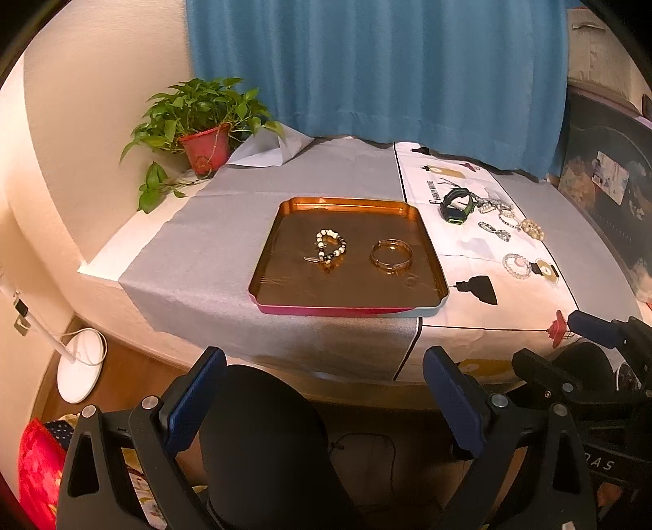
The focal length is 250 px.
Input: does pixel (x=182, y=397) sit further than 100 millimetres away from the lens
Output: No.
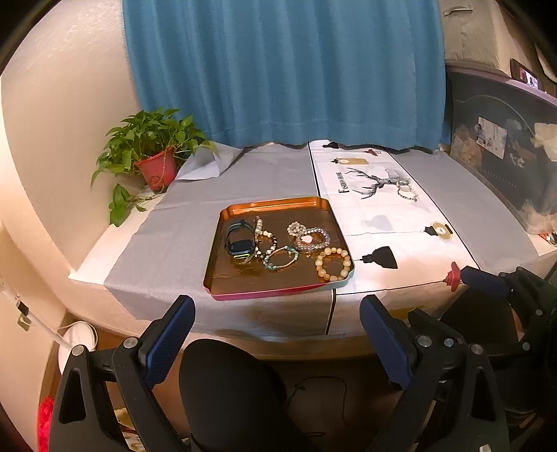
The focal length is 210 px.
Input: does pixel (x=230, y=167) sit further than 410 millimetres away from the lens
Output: Yes.
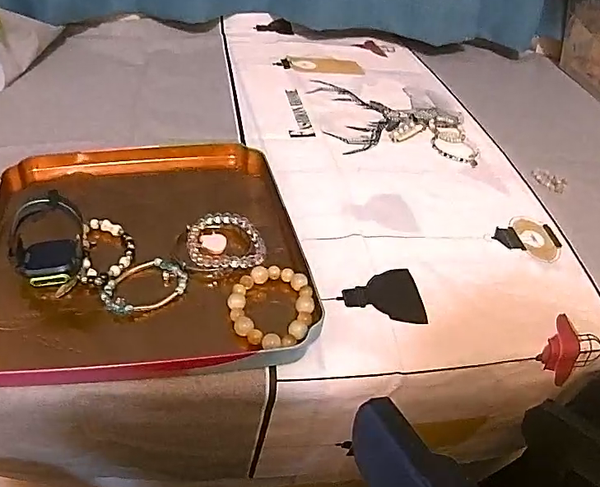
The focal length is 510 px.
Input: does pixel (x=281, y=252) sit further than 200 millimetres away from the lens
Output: Yes.
